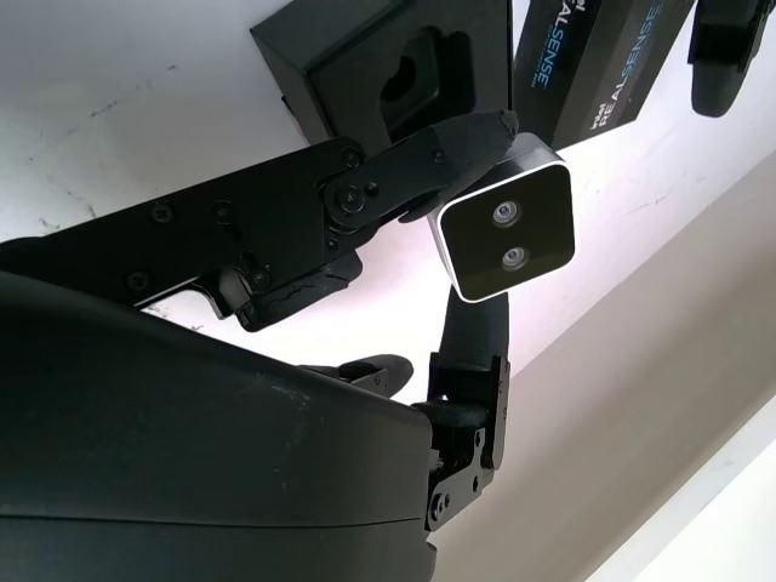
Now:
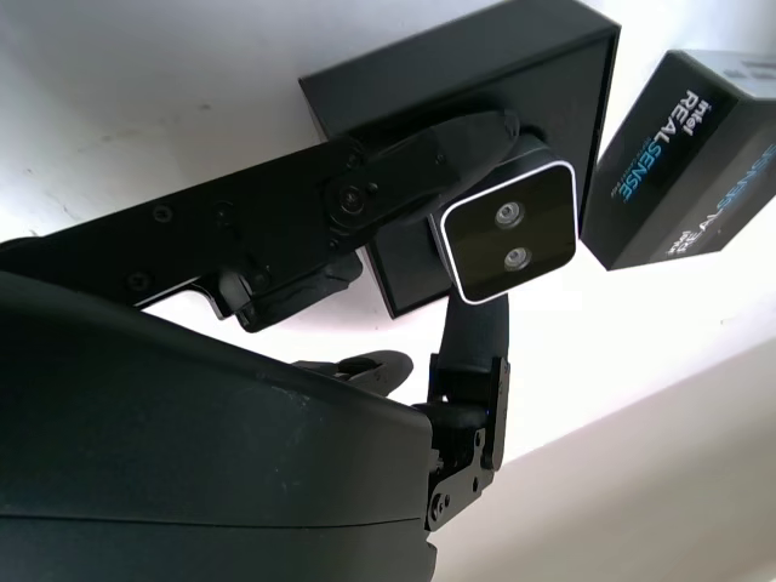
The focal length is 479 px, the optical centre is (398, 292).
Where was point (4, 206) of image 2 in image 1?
[13, 199]
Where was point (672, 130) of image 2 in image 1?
[567, 12]
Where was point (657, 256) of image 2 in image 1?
[584, 133]
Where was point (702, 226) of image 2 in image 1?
[614, 96]
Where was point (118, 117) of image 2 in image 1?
[98, 91]
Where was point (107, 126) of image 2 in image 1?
[91, 102]
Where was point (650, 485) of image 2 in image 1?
[633, 369]
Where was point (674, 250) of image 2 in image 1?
[597, 125]
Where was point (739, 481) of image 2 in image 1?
[705, 343]
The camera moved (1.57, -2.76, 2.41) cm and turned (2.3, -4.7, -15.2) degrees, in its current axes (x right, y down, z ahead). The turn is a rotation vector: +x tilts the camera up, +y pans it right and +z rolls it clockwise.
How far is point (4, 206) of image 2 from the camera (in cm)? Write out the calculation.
Same point in image 1: (13, 199)
Lens distortion: small
Without the rotation = (13, 199) rotated by (-2.3, 4.7, 15.2) degrees = (109, 137)
Shift in x = 109 - 4 = 105 px
Pixels from centre = 109 - 398 = -289 px
Depth = (focal length * move right - pixels from centre * move ahead) / shift = (479 * 1.57 - (-289) * 2.41) / 105 = (752.03 - (-696.49)) / 105 = 1448.52 / 105 = 13.8 cm
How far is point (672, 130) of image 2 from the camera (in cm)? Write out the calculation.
Same point in image 1: (567, 12)
Lens distortion: small
Without the rotation = (567, 12) rotated by (-2.3, 4.7, 15.2) degrees = (675, 86)
Shift in y = 86 - 130 = -44 px
Pixels from centre = 86 - 292 = -206 px
Depth = (focal length * move down - pixels from centre * move ahead) / shift = (479 * (-2.76) - (-206) * 2.41) / (-44) = (-1322.04 - (-496.46)) / (-44) = -825.58 / (-44) = 18.8 cm
